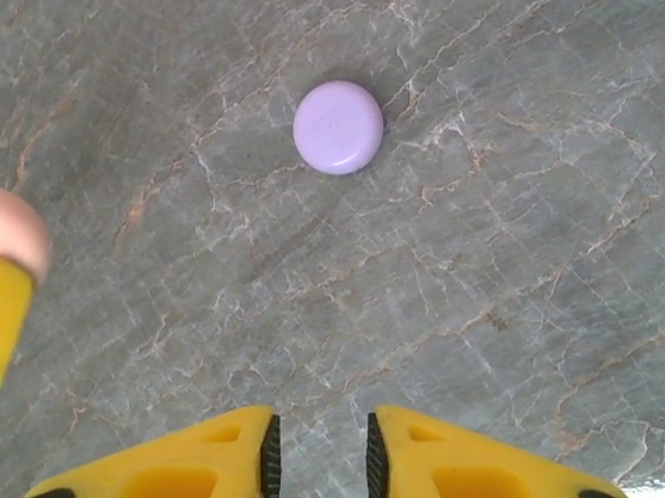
* **farthest of point (542, 254) and point (331, 425):** point (331, 425)
* **sensor-to-point (306, 253) distance:** 12 inches
* **line length point (421, 351) to point (306, 253):** 3 inches
* **line length point (331, 425) to point (434, 277):** 4 inches
